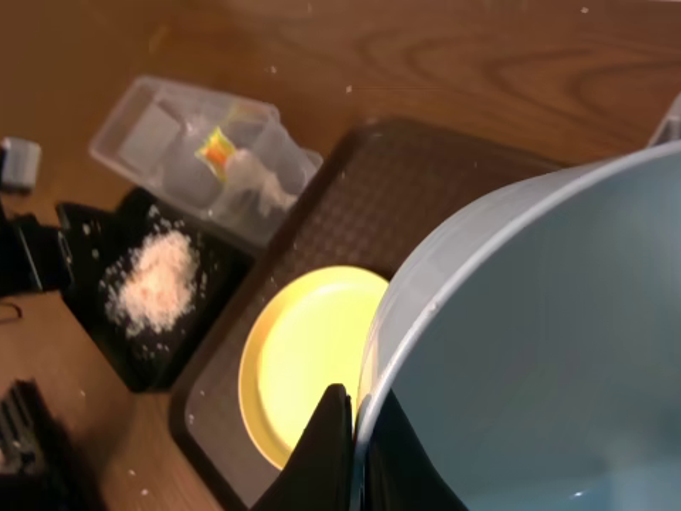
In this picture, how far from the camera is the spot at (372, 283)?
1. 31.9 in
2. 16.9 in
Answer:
2
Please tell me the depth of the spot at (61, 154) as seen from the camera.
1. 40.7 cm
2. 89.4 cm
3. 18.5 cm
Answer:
2
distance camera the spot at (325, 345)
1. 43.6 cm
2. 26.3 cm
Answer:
1
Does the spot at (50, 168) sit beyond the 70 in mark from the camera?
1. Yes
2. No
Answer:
2
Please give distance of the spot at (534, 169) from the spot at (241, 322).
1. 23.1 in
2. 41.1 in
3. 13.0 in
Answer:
3
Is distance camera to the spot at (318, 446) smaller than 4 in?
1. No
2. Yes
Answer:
2
